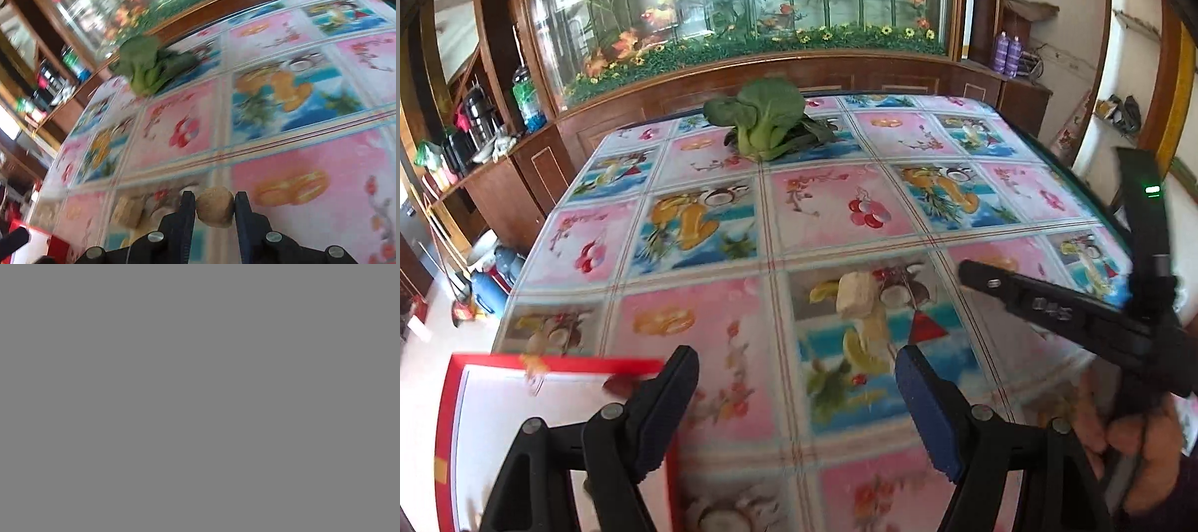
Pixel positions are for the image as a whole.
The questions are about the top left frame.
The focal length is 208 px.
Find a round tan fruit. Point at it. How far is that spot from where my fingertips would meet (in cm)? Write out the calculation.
Where the fingertips would meet: pixel (216, 201), depth ≈ 12.9 cm
Round tan fruit: pixel (215, 210), depth ≈ 11.6 cm
Ahead = object depth − fingertip depth = 11.6 − 12.9 = -1.3 cm
Right of the fingertips ≈ 0.0 cm
Down from the fingertips ≈ 0.2 cm
Distance = √(ahead² + right² + down²) = √((-1.3)² + 0.0² + 0.2²) = 1.3 cm
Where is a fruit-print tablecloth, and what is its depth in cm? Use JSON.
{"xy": [301, 104], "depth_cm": 18.2}
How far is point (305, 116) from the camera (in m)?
0.171
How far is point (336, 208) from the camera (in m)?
0.113
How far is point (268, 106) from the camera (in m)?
0.200
